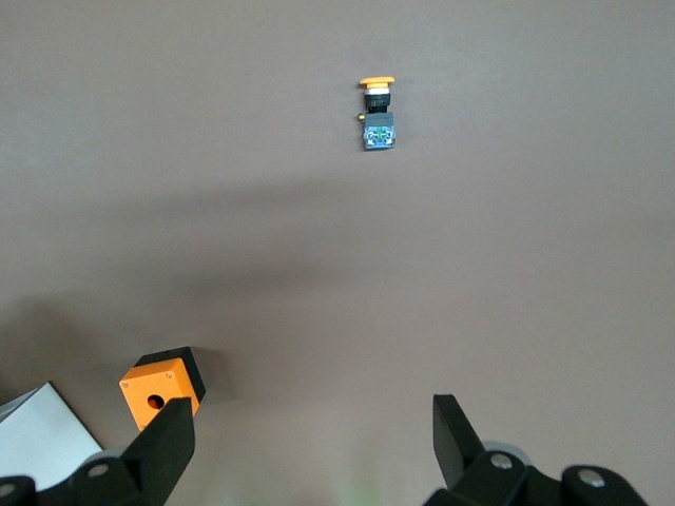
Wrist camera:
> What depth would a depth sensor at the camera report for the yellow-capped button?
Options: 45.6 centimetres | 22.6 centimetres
45.6 centimetres
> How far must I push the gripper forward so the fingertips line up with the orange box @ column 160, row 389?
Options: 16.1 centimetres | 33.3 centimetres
33.3 centimetres
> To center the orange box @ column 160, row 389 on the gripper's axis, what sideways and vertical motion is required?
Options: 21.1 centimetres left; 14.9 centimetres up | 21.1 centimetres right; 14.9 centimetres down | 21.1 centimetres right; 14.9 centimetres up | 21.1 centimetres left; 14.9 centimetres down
21.1 centimetres left; 14.9 centimetres down
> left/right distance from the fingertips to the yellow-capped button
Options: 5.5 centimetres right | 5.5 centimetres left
5.5 centimetres right
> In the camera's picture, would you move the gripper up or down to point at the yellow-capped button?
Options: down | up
up
